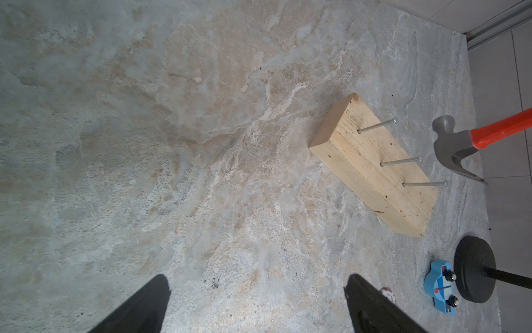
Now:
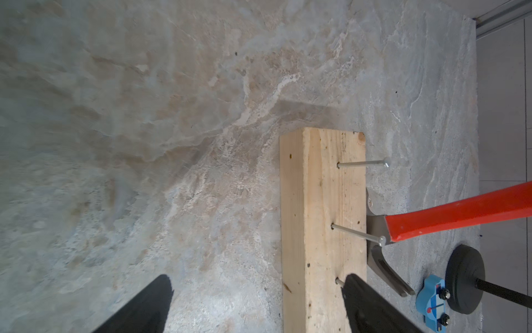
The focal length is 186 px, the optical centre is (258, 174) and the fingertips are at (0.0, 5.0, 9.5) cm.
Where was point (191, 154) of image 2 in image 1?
[229, 139]
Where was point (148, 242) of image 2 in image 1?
[198, 201]
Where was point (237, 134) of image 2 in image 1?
[261, 126]
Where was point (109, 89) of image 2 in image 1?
[176, 94]
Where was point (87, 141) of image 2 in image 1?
[163, 127]
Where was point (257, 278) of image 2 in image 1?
[278, 240]
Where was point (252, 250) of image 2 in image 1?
[273, 217]
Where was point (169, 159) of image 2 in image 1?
[214, 142]
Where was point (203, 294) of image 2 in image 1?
[237, 247]
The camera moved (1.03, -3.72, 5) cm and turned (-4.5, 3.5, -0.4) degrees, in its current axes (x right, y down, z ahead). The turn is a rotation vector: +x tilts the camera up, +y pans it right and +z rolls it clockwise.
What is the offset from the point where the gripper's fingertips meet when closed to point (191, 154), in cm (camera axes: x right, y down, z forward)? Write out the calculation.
Match in image 1: (229, 139)
Lens distortion: small, but non-square pixels can throw off triangulation
Depth by eye ≈ 15.4 cm
Right of the camera = (x - centre x) · depth / focal length = (191 - 258) · 15.4 / 186 = -5.5 cm
Down from the camera = (y - centre y) · depth / focal length = (154 - 174) · 15.4 / 186 = -1.7 cm
From the fingertips = (right, down, depth) - fingertips = (-5.5, -1.7, 15.4) - (0.0, 5.0, 9.5) = (-5.5, -6.7, 5.9) cm
Between the fingers? no
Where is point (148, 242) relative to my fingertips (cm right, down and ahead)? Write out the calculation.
Match in image 1: (198, 201)
Lens distortion: small
With the camera's turn undone = (198, 201) rotated by (4.5, -3.5, 0.4) degrees = (186, 186)
Shift in y = 186 - 242 = -56 px
Pixels from centre = 186 - 174 = 12 px
Depth = (focal length · move down - pixels from centre · move ahead) / shift = (186 · (-3.72) - 12 · 5) / (-56) = (-691.92 - 60) / (-56) = -751.92 / (-56) = 13.4 cm
Right of the camera ≈ -7.9 cm
Down from the camera ≈ 4.5 cm
From the fingertips = (right, down, depth) - fingertips = (-7.9, 4.5, 13.4) - (0.0, 5.0, 9.5) = (-7.9, -0.5, 3.9) cm
Between the fingers? no
